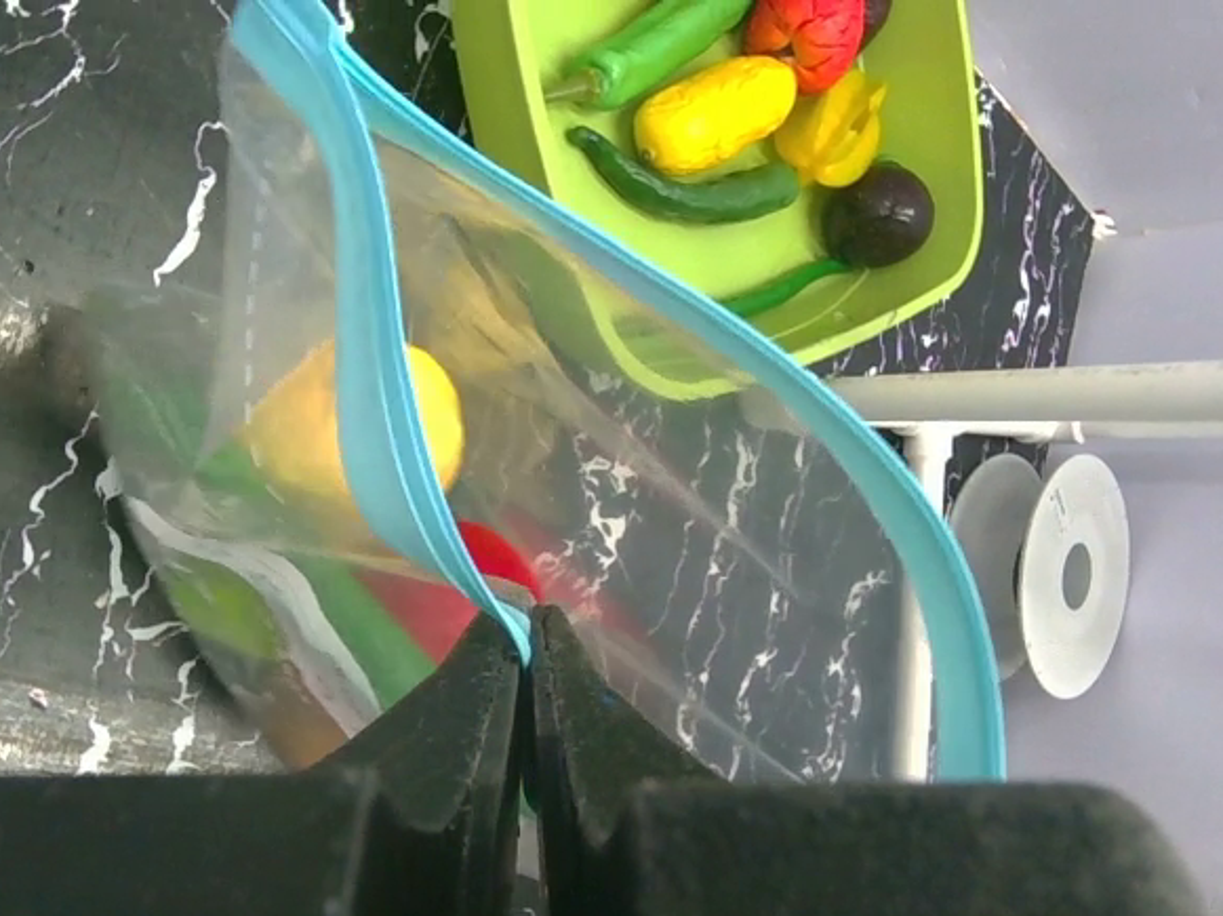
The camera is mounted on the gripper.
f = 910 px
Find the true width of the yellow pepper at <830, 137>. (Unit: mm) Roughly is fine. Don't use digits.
fifty-nine millimetres

